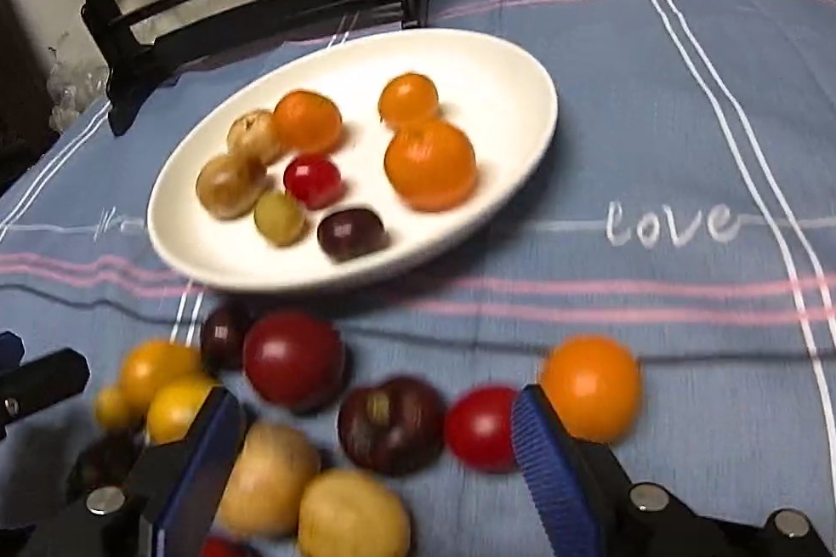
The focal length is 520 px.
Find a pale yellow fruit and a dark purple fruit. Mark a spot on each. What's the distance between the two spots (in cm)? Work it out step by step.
Pale yellow fruit: pixel (354, 523), depth ~ 14.5 cm
Dark purple fruit: pixel (354, 231), depth ~ 23.8 cm
Difference in the image plane ~ 9.4 cm
Depth difference = 23.8 - 14.5 = 9.3 cm
Straight-line distance = sqrt(difference in the image plane**2 + depth difference**2) = sqrt(9.4**2 + 9.3**2) = 13.2 cm
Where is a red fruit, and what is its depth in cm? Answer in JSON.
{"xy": [477, 430], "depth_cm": 16.4}
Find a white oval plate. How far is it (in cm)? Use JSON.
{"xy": [496, 89], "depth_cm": 31.3}
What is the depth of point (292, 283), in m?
0.218
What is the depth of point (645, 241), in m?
0.215
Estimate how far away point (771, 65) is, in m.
0.259
